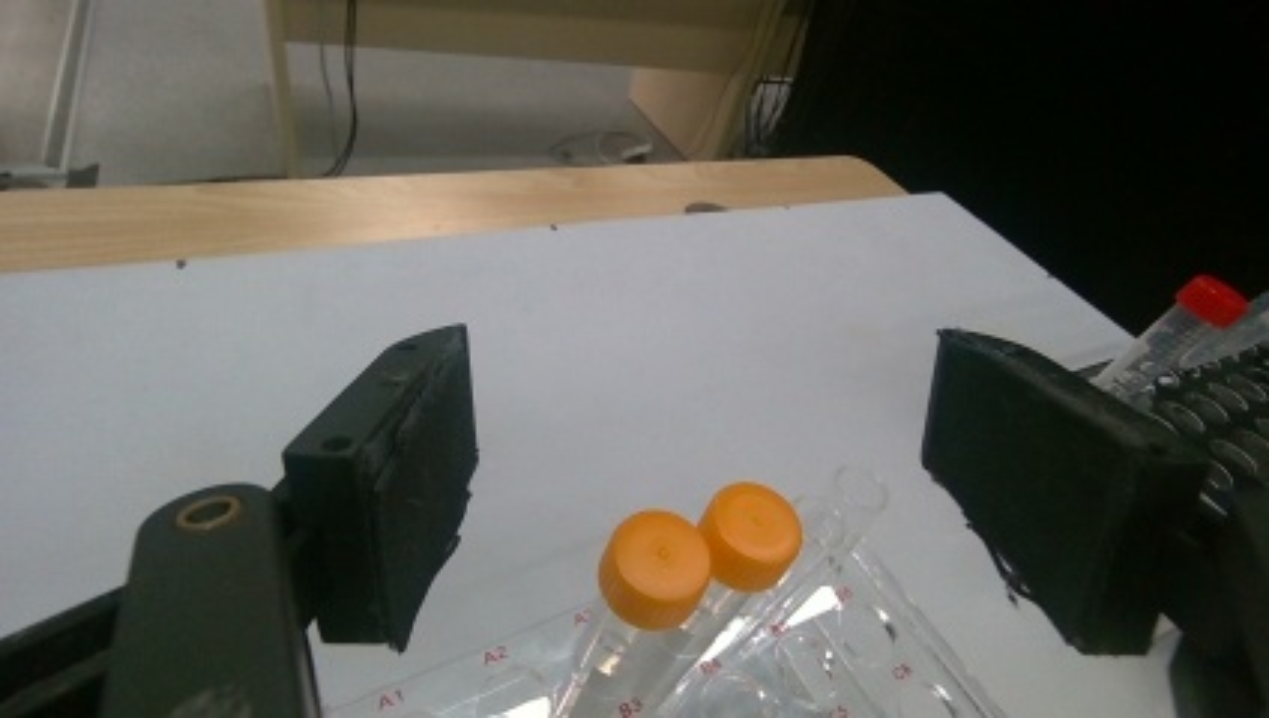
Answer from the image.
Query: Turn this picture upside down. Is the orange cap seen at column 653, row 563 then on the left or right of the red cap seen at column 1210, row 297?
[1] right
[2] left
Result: 1
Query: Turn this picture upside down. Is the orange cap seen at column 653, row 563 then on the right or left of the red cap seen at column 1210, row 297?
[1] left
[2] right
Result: 2
